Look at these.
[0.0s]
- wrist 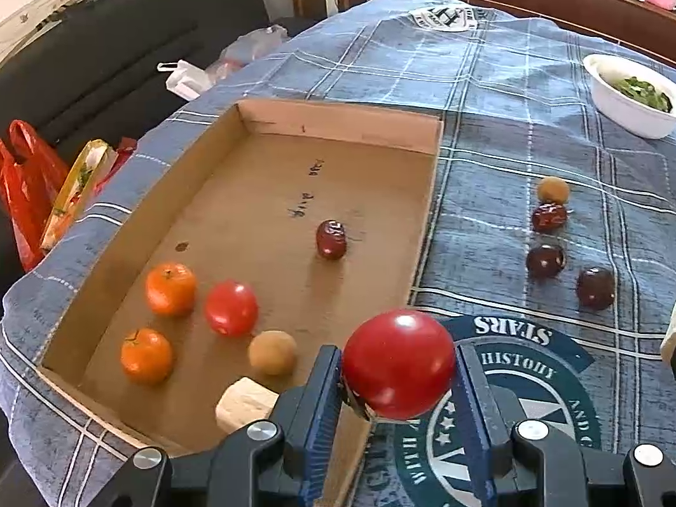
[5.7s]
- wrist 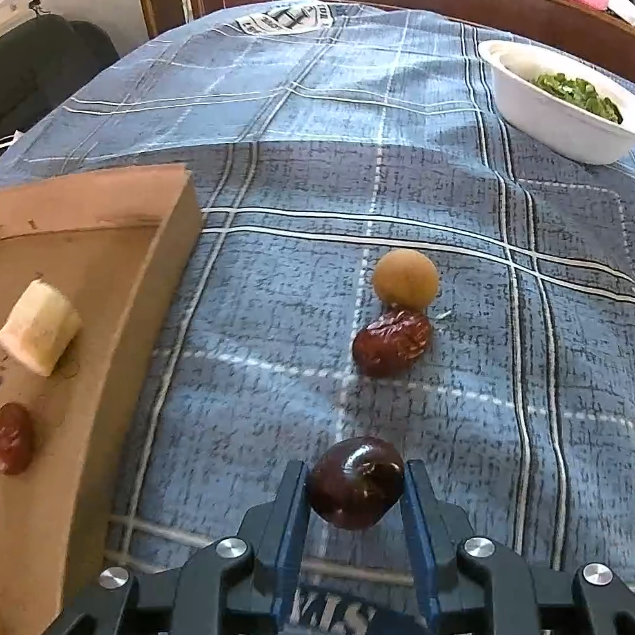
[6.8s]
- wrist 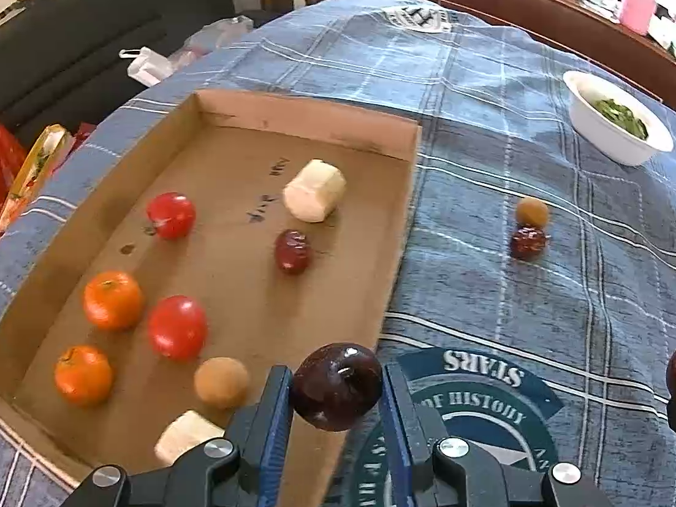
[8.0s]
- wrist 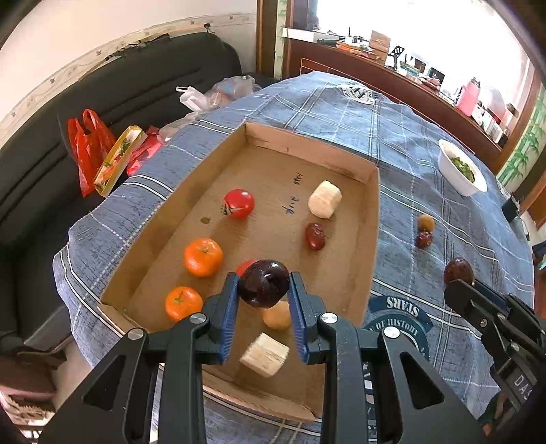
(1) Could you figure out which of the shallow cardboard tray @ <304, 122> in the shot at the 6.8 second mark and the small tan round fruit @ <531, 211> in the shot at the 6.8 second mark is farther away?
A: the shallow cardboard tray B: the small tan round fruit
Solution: A: the shallow cardboard tray
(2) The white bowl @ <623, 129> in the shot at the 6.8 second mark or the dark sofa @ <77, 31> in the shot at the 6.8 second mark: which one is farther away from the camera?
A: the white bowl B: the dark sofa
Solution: B: the dark sofa
